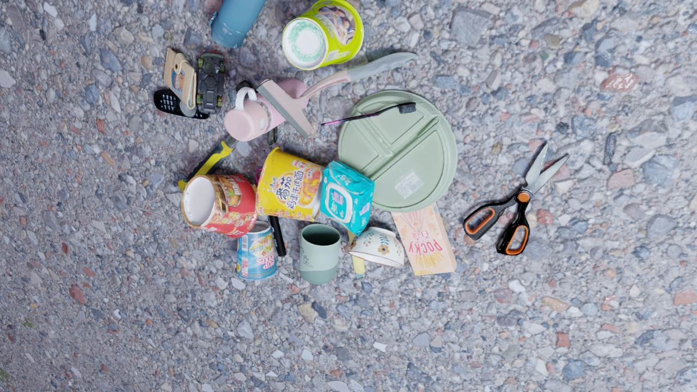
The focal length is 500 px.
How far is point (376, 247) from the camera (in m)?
0.951
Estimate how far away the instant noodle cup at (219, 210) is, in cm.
103.4
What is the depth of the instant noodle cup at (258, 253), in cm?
110.7
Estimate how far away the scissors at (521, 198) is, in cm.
87.4
